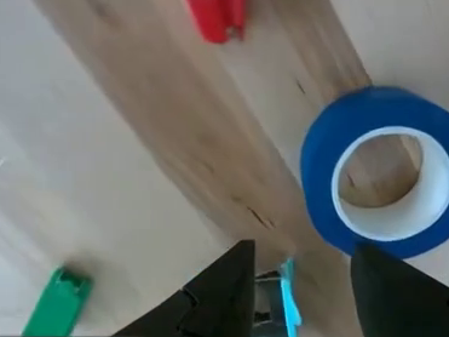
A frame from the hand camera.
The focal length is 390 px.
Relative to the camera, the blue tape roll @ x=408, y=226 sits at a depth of 148 millimetres.
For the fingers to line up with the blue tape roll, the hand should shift 42 millimetres to the right.
